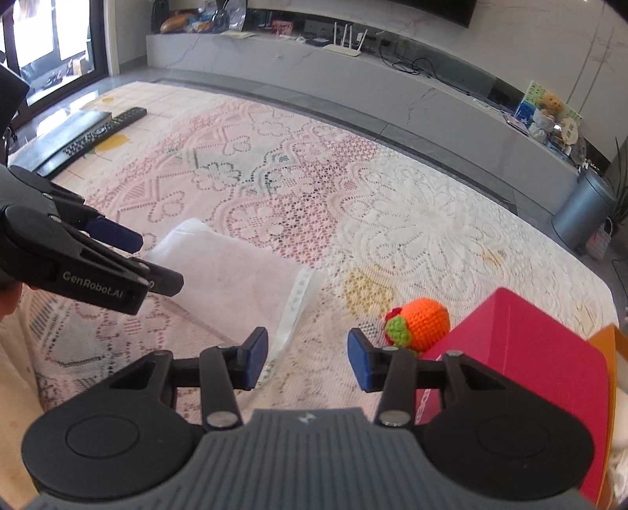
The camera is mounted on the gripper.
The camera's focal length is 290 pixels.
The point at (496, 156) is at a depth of 48 in.
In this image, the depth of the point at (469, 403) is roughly 2 in.
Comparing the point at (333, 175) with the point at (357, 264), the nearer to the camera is the point at (357, 264).
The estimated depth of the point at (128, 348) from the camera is 7 in.
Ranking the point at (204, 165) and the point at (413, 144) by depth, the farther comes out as the point at (413, 144).
